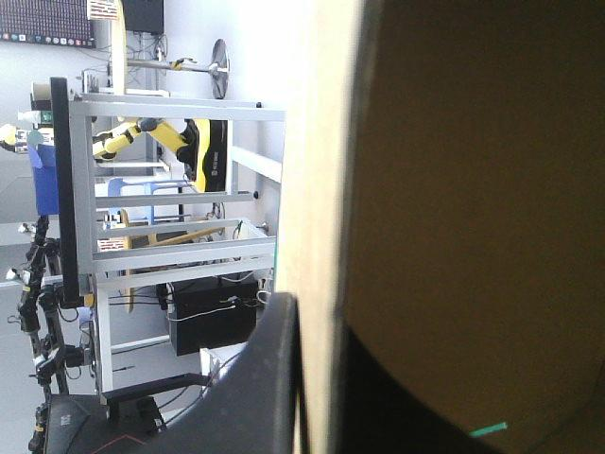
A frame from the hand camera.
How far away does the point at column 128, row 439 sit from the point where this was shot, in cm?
181.2
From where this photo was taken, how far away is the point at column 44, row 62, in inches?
187.0
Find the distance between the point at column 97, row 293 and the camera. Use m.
2.197
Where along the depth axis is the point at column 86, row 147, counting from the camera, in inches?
72.3
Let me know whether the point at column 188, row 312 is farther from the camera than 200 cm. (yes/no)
yes
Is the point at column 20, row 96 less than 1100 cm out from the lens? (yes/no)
yes
